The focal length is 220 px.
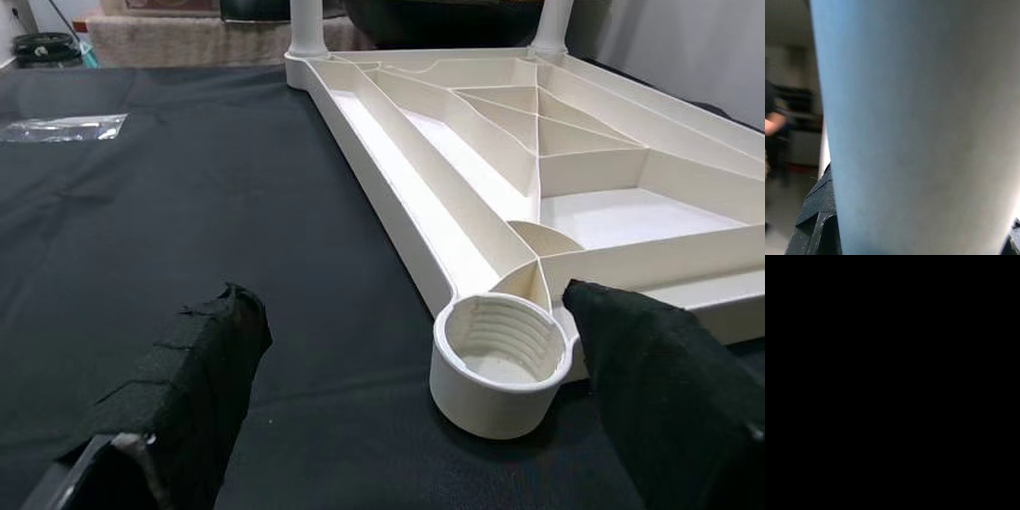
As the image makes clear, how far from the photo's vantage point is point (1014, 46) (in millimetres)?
40

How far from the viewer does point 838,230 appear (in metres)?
0.065

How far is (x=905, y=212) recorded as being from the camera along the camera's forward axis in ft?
0.176

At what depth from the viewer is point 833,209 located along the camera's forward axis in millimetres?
66

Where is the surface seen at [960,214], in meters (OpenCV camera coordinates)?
(0.017, 0.022, 0.055)

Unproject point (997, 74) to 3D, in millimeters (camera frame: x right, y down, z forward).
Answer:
(20, -10, 41)

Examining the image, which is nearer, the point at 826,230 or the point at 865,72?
the point at 865,72

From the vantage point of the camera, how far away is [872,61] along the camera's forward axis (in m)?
0.041

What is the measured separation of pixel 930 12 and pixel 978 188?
0.040 meters

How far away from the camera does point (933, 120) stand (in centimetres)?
4.4

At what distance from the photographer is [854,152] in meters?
0.052

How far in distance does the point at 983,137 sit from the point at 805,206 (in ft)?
0.190

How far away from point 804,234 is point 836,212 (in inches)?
0.43

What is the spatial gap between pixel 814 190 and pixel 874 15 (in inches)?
2.43

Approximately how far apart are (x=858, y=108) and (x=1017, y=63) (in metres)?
0.032

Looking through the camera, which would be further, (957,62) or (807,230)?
(807,230)

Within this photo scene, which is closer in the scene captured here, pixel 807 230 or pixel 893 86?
pixel 893 86

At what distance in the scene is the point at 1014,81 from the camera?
0.140 feet

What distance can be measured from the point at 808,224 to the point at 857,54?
0.173 feet

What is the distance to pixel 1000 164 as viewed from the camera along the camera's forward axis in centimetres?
5.0

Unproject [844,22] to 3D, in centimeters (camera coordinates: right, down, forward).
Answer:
(-0.9, -2.0, 4.0)
